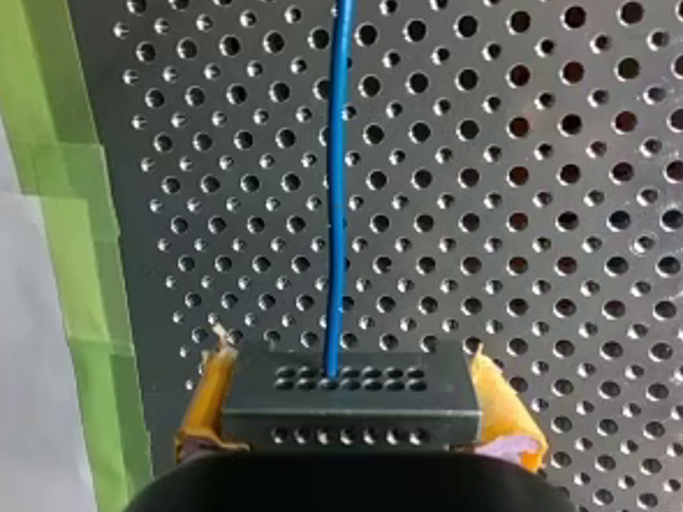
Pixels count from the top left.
- the perforated bench at (598, 214) camera range (meters): 0.290
- the spot at pixel (422, 276) camera range (meters): 0.319
- the connector at (353, 413) camera range (meters): 0.105
- the spot at pixel (552, 17) camera range (meters): 0.269
- the spot at pixel (427, 61) camera range (meters): 0.286
